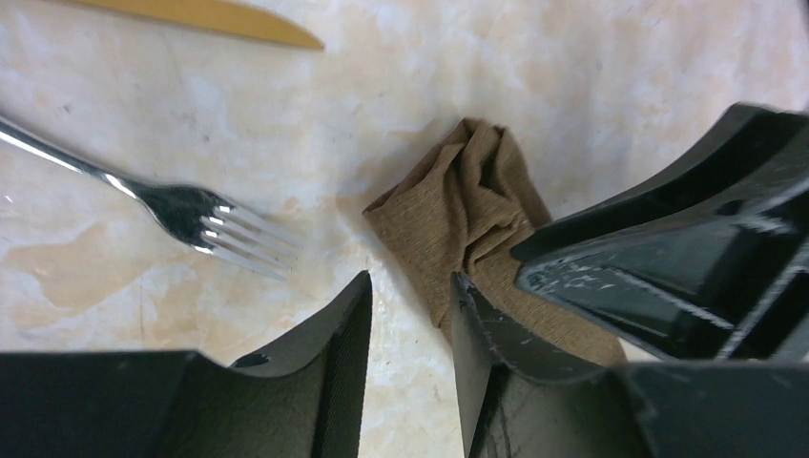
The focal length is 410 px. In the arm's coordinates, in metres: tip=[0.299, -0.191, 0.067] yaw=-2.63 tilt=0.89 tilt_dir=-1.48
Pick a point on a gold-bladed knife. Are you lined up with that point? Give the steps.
Gold-bladed knife: pixel (239, 19)
Going straight down, the gripper lands at: (361, 261)
Error right in the image ≈ -0.052 m
Error up in the image ≈ 0.100 m
Image right, in the arm's axes = (cos(yaw), sin(yaw)) = (cos(-2.63), sin(-2.63)) = (-0.872, -0.490)
Image up, in the arm's axes = (-sin(yaw), cos(yaw)) = (0.490, -0.872)
Move = error right * image right + error up * image up = -0.052 * (-0.872, -0.490) + 0.100 * (0.490, -0.872) = (0.094, -0.062) m
Target = tip + move = (0.299, -0.191) + (0.094, -0.062) = (0.393, -0.253) m
Distance to move = sqrt(0.094^2 + (-0.062)^2) = 0.113 m
Lined up (within 0.02 m)? 0.113 >= 0.02, so no
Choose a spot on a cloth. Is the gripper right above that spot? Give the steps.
Cloth: pixel (462, 210)
Going straight down, the gripper lands at: (361, 261)
Error right in the image ≈ 0.036 m
Error up in the image ≈ 0.026 m
Image right, in the arm's axes = (cos(yaw), sin(yaw)) = (cos(-2.63), sin(-2.63)) = (-0.872, -0.490)
Image up, in the arm's axes = (-sin(yaw), cos(yaw)) = (0.490, -0.872)
Move = error right * image right + error up * image up = 0.036 * (-0.872, -0.490) + 0.026 * (0.490, -0.872) = (-0.019, -0.040) m
Target = tip + move = (0.299, -0.191) + (-0.019, -0.040) = (0.280, -0.231) m
Distance to move = sqrt((-0.019)^2 + (-0.040)^2) = 0.044 m
Lined up (within 0.02 m)? 0.044 >= 0.02, so no
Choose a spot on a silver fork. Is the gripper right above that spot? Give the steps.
Silver fork: pixel (200, 218)
Going straight down, the gripper lands at: (361, 261)
Error right in the image ≈ -0.068 m
Error up in the image ≈ 0.022 m
Image right, in the arm's axes = (cos(yaw), sin(yaw)) = (cos(-2.63), sin(-2.63)) = (-0.872, -0.490)
Image up, in the arm's axes = (-sin(yaw), cos(yaw)) = (0.490, -0.872)
Move = error right * image right + error up * image up = -0.068 * (-0.872, -0.490) + 0.022 * (0.490, -0.872) = (0.070, 0.014) m
Target = tip + move = (0.299, -0.191) + (0.070, 0.014) = (0.369, -0.177) m
Distance to move = sqrt(0.070^2 + 0.014^2) = 0.071 m
Lined up (within 0.02 m)? 0.071 >= 0.02, so no
